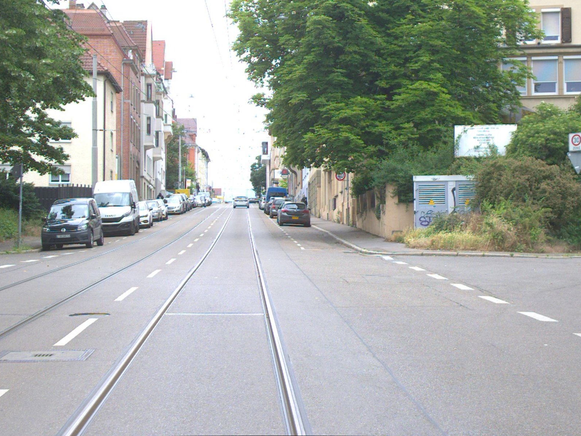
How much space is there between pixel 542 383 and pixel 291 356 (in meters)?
2.46

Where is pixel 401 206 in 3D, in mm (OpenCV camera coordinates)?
(4371, -448, 48967)

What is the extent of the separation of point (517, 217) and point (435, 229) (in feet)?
10.2

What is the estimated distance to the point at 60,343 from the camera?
13.3 m

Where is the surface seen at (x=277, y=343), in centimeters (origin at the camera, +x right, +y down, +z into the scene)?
(-14, 135, 1349)

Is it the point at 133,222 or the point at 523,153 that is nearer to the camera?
the point at 523,153

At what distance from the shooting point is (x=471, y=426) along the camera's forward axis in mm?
8843

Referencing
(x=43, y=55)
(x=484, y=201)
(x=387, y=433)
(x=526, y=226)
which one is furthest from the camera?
(x=484, y=201)

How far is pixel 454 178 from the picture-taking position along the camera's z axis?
4631cm

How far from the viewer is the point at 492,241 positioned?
40.5 metres

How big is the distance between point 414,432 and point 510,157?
37696 millimetres

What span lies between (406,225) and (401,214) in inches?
19.2

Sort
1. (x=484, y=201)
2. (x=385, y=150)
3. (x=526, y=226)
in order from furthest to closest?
(x=385, y=150)
(x=484, y=201)
(x=526, y=226)

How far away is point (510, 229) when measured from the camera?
40.4 metres

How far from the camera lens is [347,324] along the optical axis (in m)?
16.0

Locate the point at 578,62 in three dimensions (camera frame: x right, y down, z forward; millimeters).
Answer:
(14338, -7700, 62209)

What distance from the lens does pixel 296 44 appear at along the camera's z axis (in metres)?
56.1

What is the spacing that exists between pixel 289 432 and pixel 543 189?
36790mm

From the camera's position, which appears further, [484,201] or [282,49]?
[282,49]

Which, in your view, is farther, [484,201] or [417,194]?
[417,194]

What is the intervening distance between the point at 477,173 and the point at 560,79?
19.3 m

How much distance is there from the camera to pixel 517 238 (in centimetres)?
4031

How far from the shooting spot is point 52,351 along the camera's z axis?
41.7ft
